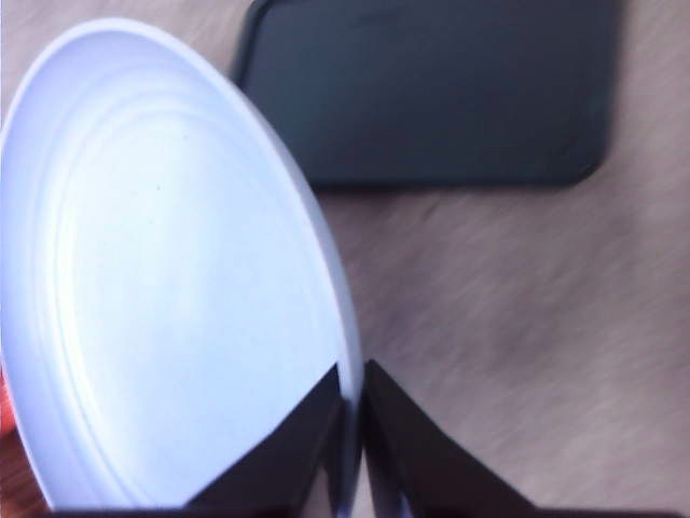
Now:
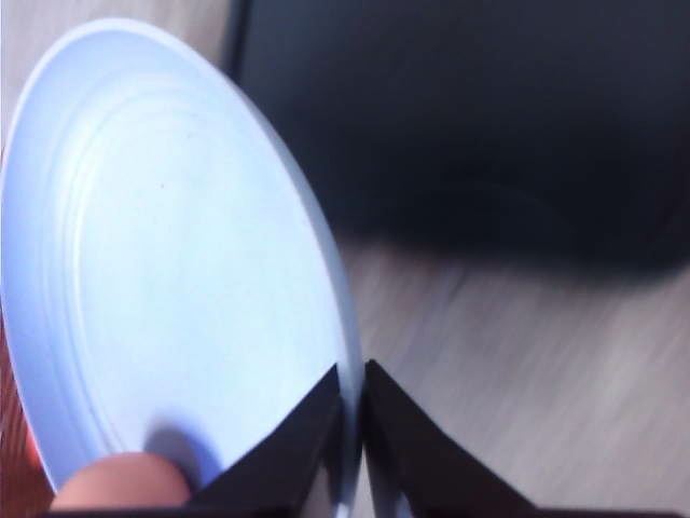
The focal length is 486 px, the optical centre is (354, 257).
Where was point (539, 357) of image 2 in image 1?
[508, 239]
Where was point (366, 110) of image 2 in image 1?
[370, 79]
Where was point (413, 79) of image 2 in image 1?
[409, 53]
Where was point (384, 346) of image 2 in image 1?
[379, 256]
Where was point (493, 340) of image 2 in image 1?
[471, 233]
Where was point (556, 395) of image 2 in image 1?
[522, 264]
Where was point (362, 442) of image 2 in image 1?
on the gripper
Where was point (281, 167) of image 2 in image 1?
moved
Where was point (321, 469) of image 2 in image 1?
on the gripper
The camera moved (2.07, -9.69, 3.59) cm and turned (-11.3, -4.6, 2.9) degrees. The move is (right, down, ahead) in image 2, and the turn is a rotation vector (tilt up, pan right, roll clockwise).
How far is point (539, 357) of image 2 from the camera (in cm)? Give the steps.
Match in image 1: (508, 239)
Lens distortion: small
Without the rotation = (508, 239) rotated by (11.3, 4.6, -2.9) degrees = (554, 130)
Parallax in y = 130 - 357 = -227 px
Pixels from centre = 130 - 257 = -127 px
Depth = (focal length * move down - pixels from centre * move ahead) / parallax = (486 * (-9.69) - (-127) * 3.59) / (-227) = (-4709.34 - (-455.93)) / (-227) = -4253.41 / (-227) = 18.7 cm
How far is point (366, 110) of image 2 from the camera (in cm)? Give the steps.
Match in image 1: (370, 79)
Lens distortion: small
Without the rotation = (370, 79) rotated by (11.3, 4.6, -2.9) degrees = (400, -43)
Parallax in y = -43 - 110 = -153 px
Pixels from centre = -43 - 257 = -300 px
Depth = (focal length * move down - pixels from centre * move ahead) / parallax = (486 * (-9.69) - (-300) * 3.59) / (-153) = (-4709.34 - (-1077)) / (-153) = -3632.34 / (-153) = 23.7 cm
